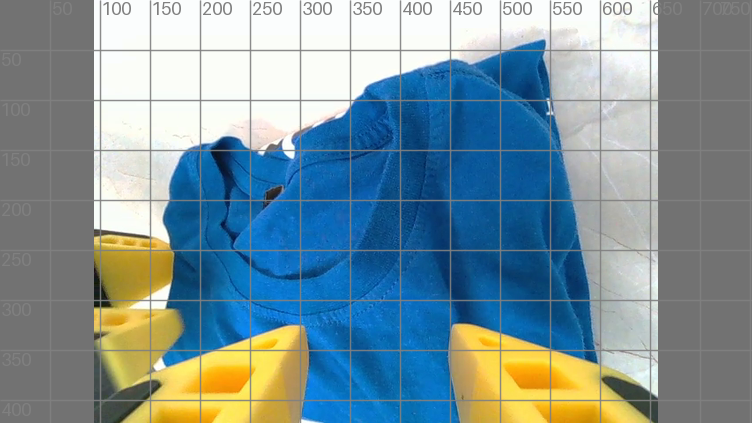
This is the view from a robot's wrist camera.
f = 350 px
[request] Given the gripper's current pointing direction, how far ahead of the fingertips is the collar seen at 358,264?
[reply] roughly 38 millimetres
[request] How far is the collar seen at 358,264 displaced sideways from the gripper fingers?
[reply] 6 millimetres left
